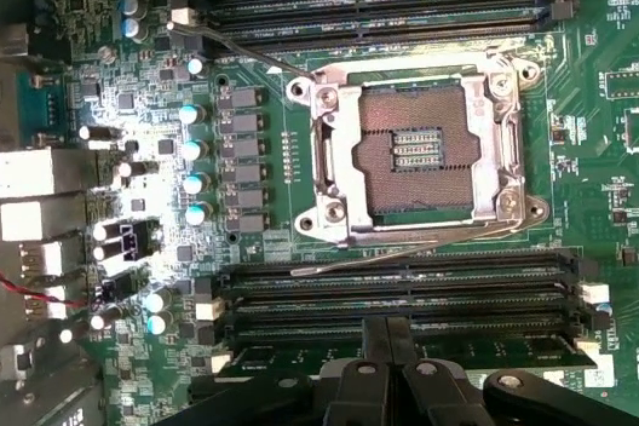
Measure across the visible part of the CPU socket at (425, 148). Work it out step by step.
True size ≈ 8.4 cm
Edges: (312, 154), (521, 143)
Apparent size = √((521 − 312)² + (154 − 143)²) = 209 px
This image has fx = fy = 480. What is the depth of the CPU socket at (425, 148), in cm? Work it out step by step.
Distance from the camera = focal length × true size / apparent size = 480 × 8.4 / 209 = 19.3 cm
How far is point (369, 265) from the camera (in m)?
0.197
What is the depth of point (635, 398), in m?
0.191
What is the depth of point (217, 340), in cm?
18.7
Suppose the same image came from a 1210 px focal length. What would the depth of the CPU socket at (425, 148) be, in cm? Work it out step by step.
Distance from the camera = focal length × true size / apparent size = 1210 × 8.4 / 209 = 48.6 cm
